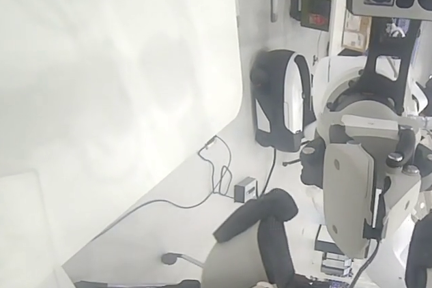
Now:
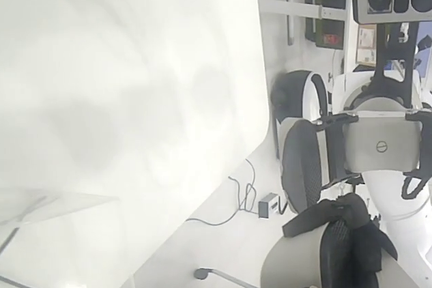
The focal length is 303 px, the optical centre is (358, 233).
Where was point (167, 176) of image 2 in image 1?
[113, 149]
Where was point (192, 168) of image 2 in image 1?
[147, 143]
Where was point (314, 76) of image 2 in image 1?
[297, 57]
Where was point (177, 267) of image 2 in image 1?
[141, 251]
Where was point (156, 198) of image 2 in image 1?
[99, 173]
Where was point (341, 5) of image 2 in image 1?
out of view
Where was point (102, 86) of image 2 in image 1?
[22, 31]
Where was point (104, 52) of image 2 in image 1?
out of view
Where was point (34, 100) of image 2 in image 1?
out of view
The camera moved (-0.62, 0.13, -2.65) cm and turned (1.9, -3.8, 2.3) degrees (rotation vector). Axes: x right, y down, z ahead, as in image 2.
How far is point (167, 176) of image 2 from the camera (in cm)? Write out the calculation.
Same point in image 1: (113, 149)
Lens distortion: small
Without the rotation = (113, 149) rotated by (-1.9, 3.8, -2.3) degrees = (144, 172)
Parallax in x = 144 - 167 = -23 px
Pixels from centre = 144 - 358 = -214 px
Depth = (focal length * move right - pixels from centre * move ahead) / parallax = (303 * (-0.62) - (-214) * (-2.65)) / (-23) = (-187.86 - 567.1) / (-23) = -754.96 / (-23) = 32.8 cm
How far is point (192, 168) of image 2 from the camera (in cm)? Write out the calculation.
Same point in image 1: (147, 143)
Lens distortion: small
Without the rotation = (147, 143) rotated by (-1.9, 3.8, -2.3) degrees = (174, 165)
Parallax in x = 174 - 192 = -18 px
Pixels from centre = 174 - 358 = -184 px
Depth = (focal length * move right - pixels from centre * move ahead) / parallax = (303 * (-0.62) - (-184) * (-2.65)) / (-18) = (-187.86 - 487.6) / (-18) = -675.46 / (-18) = 37.5 cm
